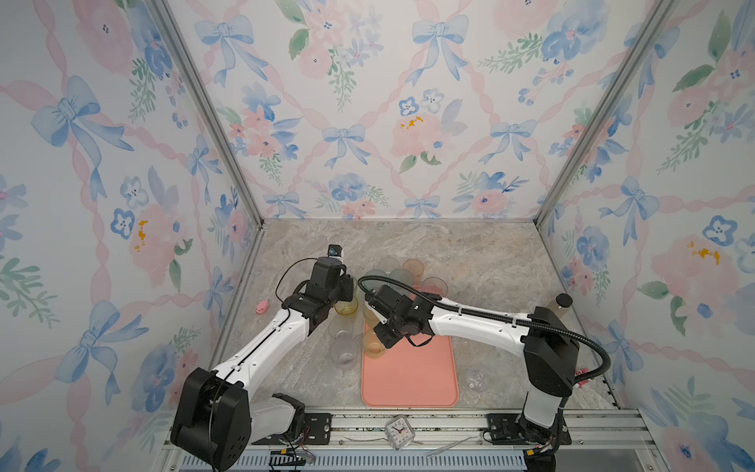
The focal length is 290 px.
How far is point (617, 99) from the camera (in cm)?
86.8
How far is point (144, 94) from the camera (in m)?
0.673
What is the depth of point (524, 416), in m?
0.644
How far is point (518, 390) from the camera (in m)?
0.824
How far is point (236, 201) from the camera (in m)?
1.126
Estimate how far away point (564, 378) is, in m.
0.459
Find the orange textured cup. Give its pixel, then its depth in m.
(413, 266), 1.037 m
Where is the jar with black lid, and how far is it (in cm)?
(564, 300), 89.8 cm
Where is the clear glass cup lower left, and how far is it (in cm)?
(344, 351), 88.6 cm
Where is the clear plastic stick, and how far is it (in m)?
(469, 438), 0.747 m
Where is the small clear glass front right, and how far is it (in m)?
(477, 380), 0.822 m
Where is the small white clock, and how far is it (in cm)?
(400, 430), 73.6 cm
